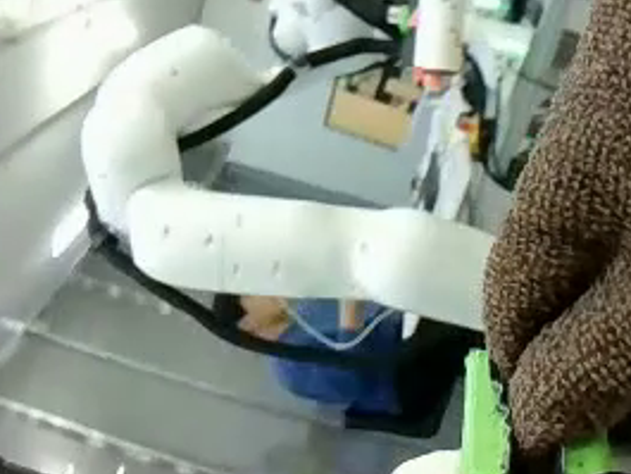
Question: Say the depth of the spot at column 544, row 67.
Answer: It's about 2.21 m away.

Question: Say the depth of the spot at column 175, row 434.
Answer: It's about 4.06 m away.

Question: Say the depth of the spot at column 539, row 103.
Answer: It's about 2.25 m away.

Question: Say the depth of the spot at column 622, row 115.
Answer: It's about 0.11 m away.

Question: Say the depth of the spot at column 598, row 98.
Answer: It's about 0.11 m away.

Question: Say the depth of the spot at column 198, row 406.
Answer: It's about 4.23 m away.

